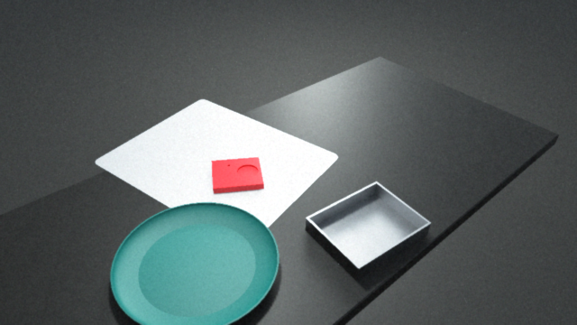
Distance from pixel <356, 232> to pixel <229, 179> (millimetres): 255
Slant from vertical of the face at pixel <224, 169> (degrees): 90
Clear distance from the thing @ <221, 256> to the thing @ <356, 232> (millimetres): 61
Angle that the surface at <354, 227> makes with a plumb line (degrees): 90
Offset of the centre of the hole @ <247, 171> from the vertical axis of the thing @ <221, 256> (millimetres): 227
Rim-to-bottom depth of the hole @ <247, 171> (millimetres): 4
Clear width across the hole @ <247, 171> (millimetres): 40
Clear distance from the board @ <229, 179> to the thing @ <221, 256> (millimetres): 43
